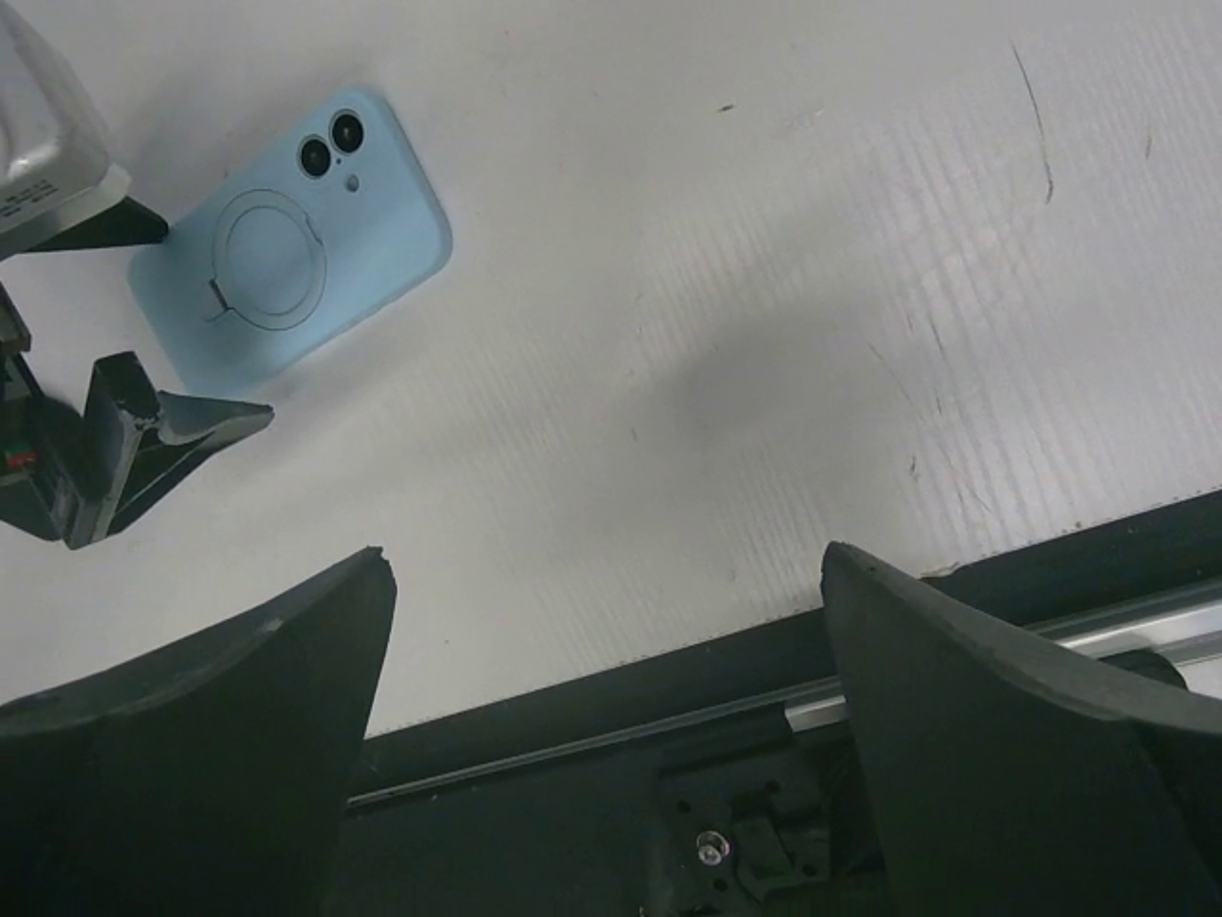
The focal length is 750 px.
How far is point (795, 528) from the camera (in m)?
0.28
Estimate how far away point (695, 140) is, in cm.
25.6
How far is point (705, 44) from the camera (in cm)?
24.7
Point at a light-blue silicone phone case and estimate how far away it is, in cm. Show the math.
Location: (291, 256)
Edge pixels: (241, 172), (340, 331)
Size in pixels = √((340 − 241)² + (331 − 172)²) = 187 px
Physical size ≈ 7.8 cm
Depth = focal length × physical size / size in pixels = 750 × 7.8 / 187 = 31.3 cm
